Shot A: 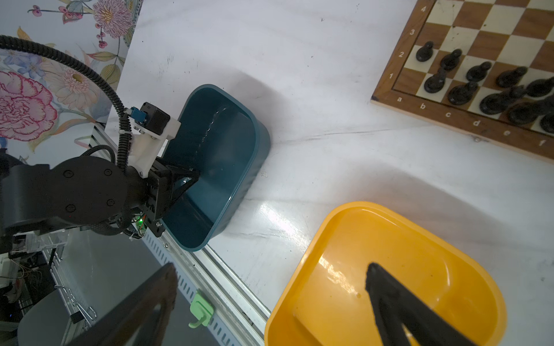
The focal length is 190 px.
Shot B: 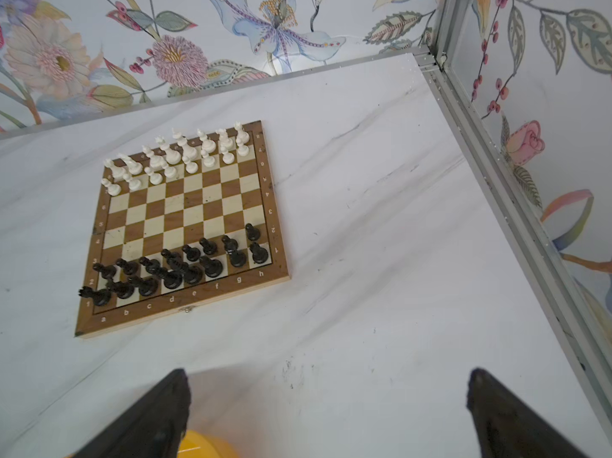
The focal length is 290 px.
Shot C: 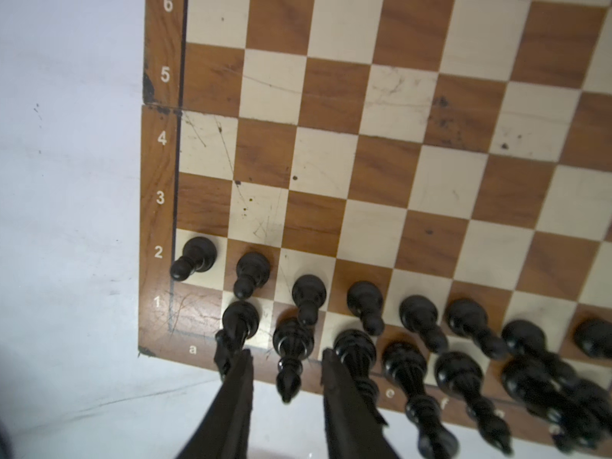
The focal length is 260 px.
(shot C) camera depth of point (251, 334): 4.8 inches.
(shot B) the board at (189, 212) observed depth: 14.9 inches.
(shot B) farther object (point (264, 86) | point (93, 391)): Point (264, 86).
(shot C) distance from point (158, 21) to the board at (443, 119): 4.8 inches.
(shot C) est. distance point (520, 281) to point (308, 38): 5.1 inches.
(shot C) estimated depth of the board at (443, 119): 4.1 inches.
